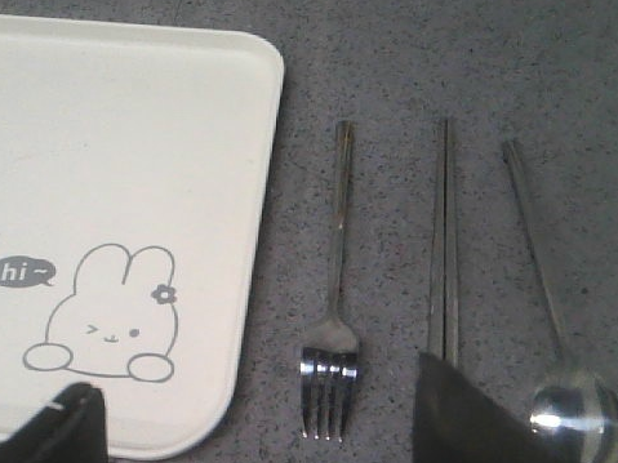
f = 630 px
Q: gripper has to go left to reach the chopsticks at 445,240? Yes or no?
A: No
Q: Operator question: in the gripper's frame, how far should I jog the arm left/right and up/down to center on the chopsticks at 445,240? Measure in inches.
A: 3.6 right, 1.4 down
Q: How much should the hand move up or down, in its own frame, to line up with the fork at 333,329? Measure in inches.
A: 2.5 down
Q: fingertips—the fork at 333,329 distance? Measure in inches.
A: 6.7
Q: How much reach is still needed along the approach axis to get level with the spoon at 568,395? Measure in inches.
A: 5.3
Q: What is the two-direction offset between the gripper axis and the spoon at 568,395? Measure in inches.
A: 5.1 right, 3.2 down
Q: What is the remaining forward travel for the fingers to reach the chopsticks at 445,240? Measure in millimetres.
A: 202
